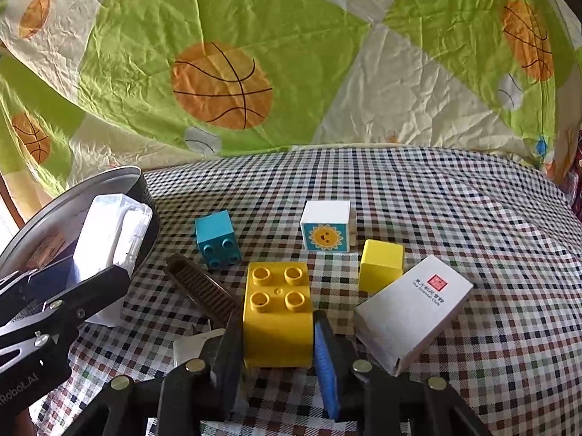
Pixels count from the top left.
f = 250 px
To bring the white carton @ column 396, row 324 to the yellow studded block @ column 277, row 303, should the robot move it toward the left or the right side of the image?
left

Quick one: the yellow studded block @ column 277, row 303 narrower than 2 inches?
yes

